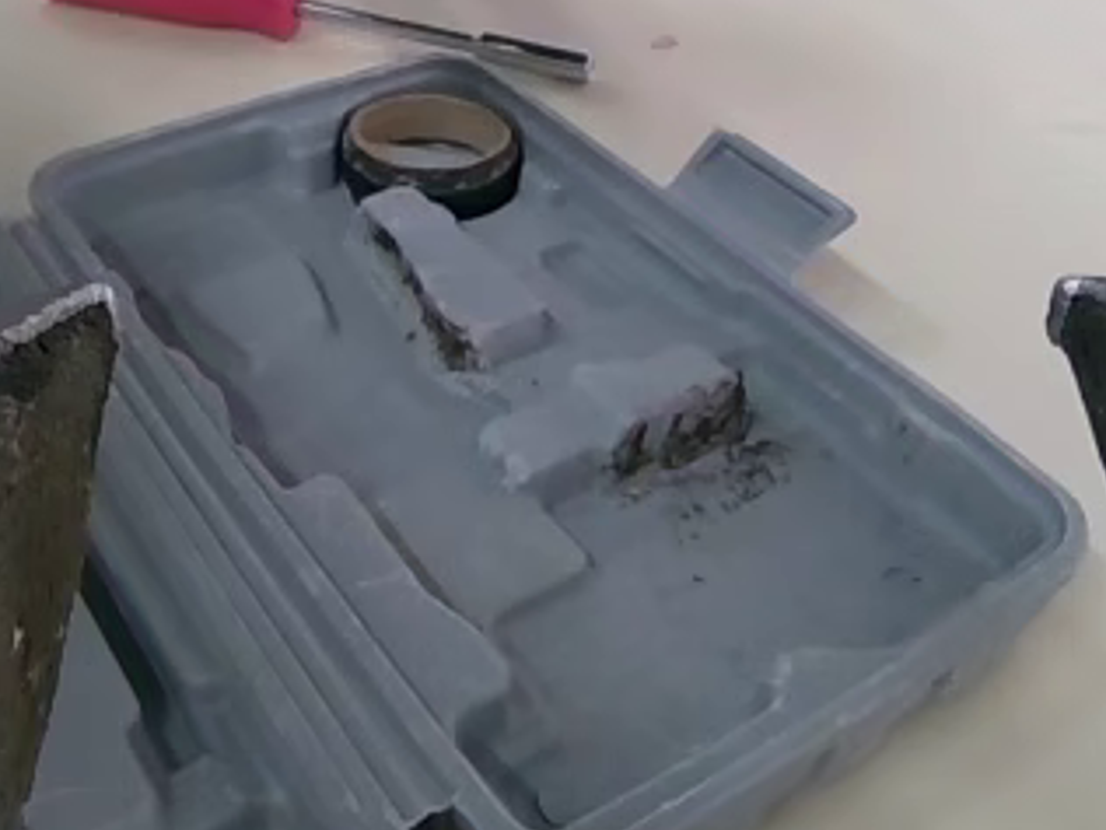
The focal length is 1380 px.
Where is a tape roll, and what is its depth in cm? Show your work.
Pixel: (449, 148)
Endpoints: (342, 134), (521, 170)
Size in pixels = sqrt((521 - 342)^2 + (170 - 134)^2) = 183 px
Real size ≈ 4.2 cm
Depth = focal length * real size / size in pixels = 1380 * 4.2 / 183 = 31.7 cm
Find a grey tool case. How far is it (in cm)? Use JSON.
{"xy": [397, 593], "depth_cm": 22.4}
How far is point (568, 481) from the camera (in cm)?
25.3
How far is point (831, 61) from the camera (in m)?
0.42
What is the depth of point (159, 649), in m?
0.21
